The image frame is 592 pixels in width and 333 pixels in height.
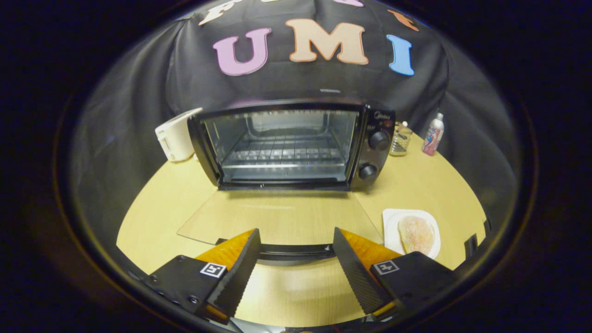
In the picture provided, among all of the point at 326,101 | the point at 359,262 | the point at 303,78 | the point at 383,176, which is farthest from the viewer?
the point at 303,78

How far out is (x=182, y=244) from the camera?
0.194m

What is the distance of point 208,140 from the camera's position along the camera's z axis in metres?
0.219

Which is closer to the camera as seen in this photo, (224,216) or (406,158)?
(224,216)

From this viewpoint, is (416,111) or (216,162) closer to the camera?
(216,162)

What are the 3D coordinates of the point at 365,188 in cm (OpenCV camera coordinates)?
(14.0, 4.0, 30.0)

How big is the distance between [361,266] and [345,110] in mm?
201

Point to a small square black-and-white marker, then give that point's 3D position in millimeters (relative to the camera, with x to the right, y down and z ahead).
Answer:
(213, 269), at (-49, 64, 58)

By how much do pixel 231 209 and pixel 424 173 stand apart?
1.654 feet

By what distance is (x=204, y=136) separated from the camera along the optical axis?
0.682 ft

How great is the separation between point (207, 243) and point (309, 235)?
0.603 ft

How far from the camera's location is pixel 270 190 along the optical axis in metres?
0.306

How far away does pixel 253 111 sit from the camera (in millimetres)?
187

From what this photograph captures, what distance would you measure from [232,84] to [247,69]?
0.372 ft

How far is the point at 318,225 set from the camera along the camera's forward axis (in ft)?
0.785

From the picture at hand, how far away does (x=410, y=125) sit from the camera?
651 millimetres

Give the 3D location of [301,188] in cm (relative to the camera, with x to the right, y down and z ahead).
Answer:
(0.4, 3.5, 28.0)

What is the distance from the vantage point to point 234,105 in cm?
19.3
